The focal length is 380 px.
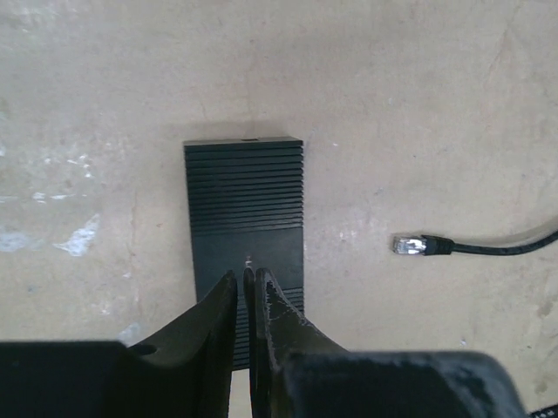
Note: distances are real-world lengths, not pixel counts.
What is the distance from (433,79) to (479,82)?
0.035 meters

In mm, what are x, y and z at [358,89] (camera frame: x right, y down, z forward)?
(50, -75, 236)

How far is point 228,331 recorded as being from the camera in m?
0.114

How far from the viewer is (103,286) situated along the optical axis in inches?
8.89

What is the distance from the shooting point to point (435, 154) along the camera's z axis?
0.853 ft

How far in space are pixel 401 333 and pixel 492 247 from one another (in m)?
0.095

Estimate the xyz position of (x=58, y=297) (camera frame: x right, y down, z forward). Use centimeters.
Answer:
(-13.3, 5.4, 22.1)

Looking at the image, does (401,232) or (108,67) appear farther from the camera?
(401,232)

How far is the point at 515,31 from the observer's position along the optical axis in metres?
0.253

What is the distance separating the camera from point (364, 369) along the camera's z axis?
0.033m

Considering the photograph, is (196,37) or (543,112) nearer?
(196,37)

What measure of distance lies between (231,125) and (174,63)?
0.046 metres

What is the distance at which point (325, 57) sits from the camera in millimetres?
227

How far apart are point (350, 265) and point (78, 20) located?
0.721 ft

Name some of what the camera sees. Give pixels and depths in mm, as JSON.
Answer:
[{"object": "switch", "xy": [247, 200], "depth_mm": 209}, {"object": "plug", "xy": [410, 246], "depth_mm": 270}]

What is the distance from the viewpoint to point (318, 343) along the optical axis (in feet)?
0.259

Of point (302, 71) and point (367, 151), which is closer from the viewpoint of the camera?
point (302, 71)

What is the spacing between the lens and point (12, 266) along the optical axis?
8.30 inches
